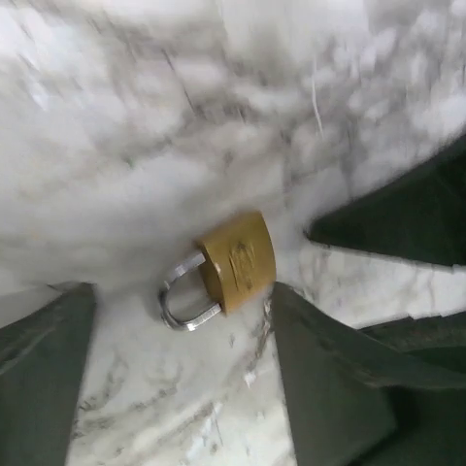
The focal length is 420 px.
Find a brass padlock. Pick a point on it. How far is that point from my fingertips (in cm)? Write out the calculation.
Where the fingertips would meet: at (181, 291), depth ≈ 14.9 cm
Brass padlock: at (233, 257), depth ≈ 17.2 cm
Forward = object depth − fingertip depth = 17.2 − 14.9 = 2.3 cm
Right of the fingertips ≈ 2.0 cm
Down from the fingertips ≈ -1.1 cm
Total distance = √(forward² + right² + down²) = √(2.3² + 2.0² + (-1.1)²) = 3.2 cm
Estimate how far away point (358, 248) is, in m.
0.208
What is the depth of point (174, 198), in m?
0.165
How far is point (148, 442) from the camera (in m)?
0.183
